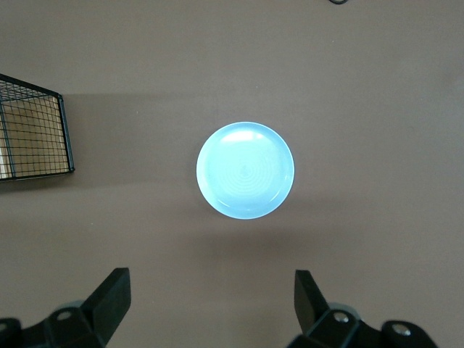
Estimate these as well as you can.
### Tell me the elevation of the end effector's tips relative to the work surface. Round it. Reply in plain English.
The drop is 15 inches.

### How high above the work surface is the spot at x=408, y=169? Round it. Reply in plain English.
Its height is 0 inches.

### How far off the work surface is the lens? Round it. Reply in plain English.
The camera is at 22 inches.

